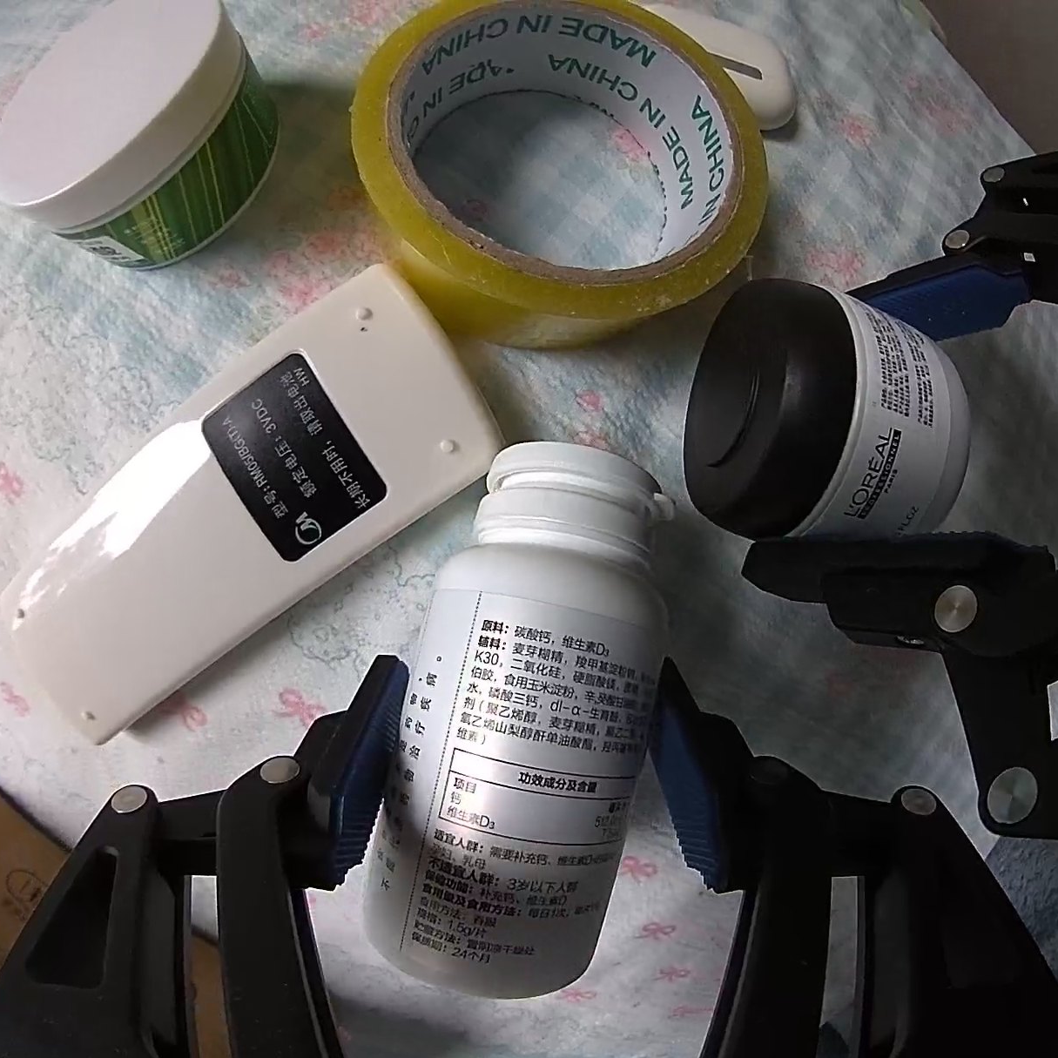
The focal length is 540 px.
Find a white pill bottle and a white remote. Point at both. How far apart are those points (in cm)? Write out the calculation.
White pill bottle: at (542, 646), depth ~ 8.8 cm
White remote: at (343, 426), depth ~ 10.9 cm
Gap across the image ~ 6.0 cm
Depth gap = 10.9 - 8.8 = 2.1 cm
Straight-line distance = sqrt(gap across the image**2 + depth gap**2) = sqrt(6.0**2 + 2.1**2) = 6.4 cm
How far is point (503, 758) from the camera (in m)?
0.083
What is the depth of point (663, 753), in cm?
9.8
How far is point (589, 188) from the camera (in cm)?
12.5
